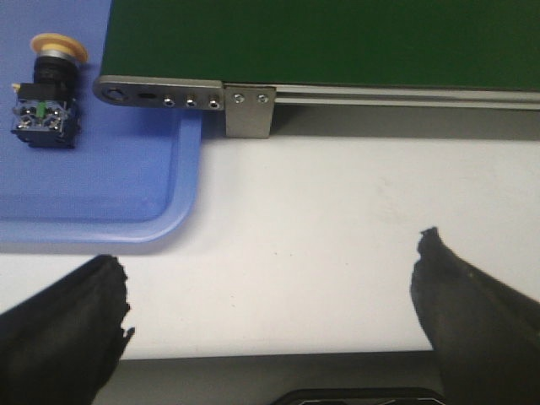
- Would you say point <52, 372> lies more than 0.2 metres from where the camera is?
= no
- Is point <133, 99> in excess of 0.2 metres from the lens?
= yes
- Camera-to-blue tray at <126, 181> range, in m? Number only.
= 0.307
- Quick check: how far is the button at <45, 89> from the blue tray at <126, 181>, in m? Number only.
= 0.085
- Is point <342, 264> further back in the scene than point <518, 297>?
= yes
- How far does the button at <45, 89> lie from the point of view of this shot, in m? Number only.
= 0.296
